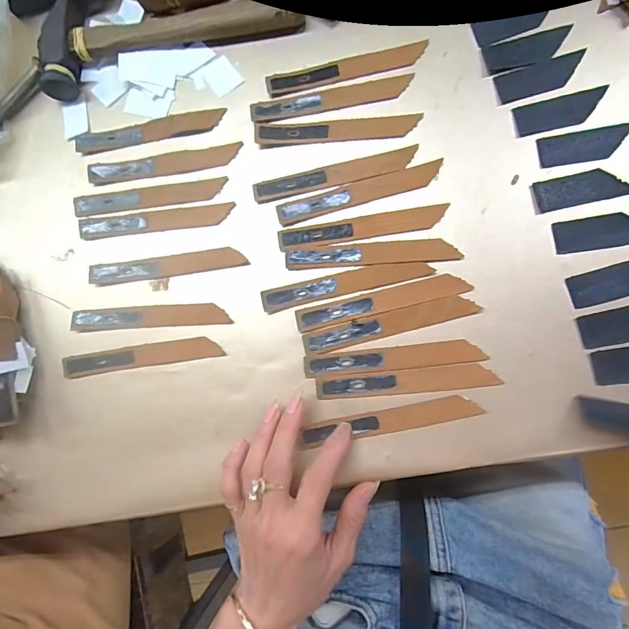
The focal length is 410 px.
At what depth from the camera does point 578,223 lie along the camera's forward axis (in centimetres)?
29.1

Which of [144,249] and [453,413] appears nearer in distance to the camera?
[453,413]

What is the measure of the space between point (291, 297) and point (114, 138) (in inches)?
7.71

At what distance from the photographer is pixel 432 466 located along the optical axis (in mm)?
282

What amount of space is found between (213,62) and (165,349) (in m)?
0.233

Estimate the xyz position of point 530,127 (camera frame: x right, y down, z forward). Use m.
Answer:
(0.157, -0.136, 0.300)

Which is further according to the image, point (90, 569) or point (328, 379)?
point (90, 569)

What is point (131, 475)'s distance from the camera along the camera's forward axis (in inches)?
12.18

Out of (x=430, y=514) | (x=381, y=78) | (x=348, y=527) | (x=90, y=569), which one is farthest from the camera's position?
(x=90, y=569)

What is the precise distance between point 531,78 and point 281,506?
1.144ft

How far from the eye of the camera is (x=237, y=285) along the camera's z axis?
31.3 cm

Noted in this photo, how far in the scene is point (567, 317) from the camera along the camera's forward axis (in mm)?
284

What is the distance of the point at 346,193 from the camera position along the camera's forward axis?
308 mm

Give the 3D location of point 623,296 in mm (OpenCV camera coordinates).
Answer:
(212, -12, 282)

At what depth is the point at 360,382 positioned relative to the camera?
0.295 m

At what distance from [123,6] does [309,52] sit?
16.8cm

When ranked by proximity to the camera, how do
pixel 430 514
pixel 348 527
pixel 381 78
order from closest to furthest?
pixel 348 527, pixel 381 78, pixel 430 514

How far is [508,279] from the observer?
291mm

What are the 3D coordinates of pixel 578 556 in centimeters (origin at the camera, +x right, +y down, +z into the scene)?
(21.7, 19.9, 33.8)

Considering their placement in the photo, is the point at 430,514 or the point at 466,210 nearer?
the point at 466,210

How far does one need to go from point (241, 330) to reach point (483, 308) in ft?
0.580

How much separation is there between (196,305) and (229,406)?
3.19 inches

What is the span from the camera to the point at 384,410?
29.0cm
